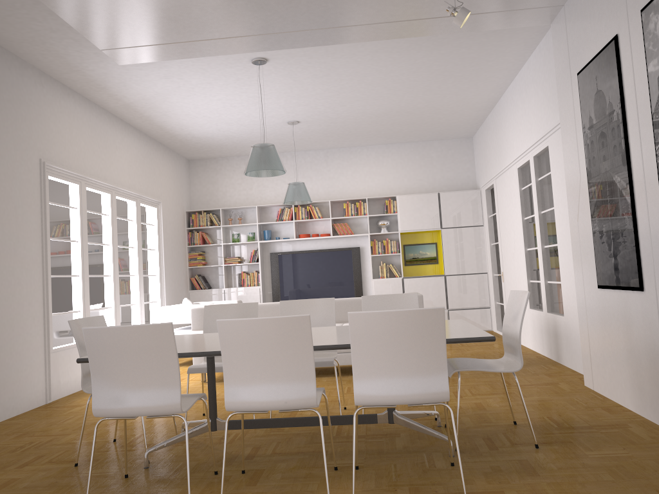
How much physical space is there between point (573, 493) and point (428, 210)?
7.59m

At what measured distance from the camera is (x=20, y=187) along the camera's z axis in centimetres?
562

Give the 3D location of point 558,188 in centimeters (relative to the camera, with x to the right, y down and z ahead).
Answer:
(238, -49, 593)

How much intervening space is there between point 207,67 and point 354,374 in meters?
4.56

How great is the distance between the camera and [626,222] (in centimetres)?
398

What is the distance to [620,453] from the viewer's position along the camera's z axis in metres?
3.25

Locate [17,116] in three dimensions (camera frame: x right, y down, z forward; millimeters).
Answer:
(-3083, -1170, 5642)

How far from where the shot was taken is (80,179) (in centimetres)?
678

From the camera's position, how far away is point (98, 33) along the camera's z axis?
4.93 meters

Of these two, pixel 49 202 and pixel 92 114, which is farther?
pixel 92 114

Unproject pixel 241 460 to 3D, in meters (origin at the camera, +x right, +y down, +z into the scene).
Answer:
(-0.55, 1.41, 3.56)

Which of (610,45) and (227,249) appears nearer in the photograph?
(610,45)

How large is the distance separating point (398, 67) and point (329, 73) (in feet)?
2.64

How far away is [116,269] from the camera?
7.55 meters

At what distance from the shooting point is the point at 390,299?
4833mm

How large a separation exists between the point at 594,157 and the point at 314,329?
8.40ft

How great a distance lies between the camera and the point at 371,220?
10.5m

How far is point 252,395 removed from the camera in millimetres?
2870

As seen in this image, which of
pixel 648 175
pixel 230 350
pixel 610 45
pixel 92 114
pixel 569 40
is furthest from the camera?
pixel 92 114

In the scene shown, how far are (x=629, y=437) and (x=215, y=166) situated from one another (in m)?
8.78

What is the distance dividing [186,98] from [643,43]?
5.34 m

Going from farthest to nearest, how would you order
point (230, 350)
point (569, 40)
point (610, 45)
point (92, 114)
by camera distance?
point (92, 114) → point (569, 40) → point (610, 45) → point (230, 350)

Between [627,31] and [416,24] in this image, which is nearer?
[627,31]
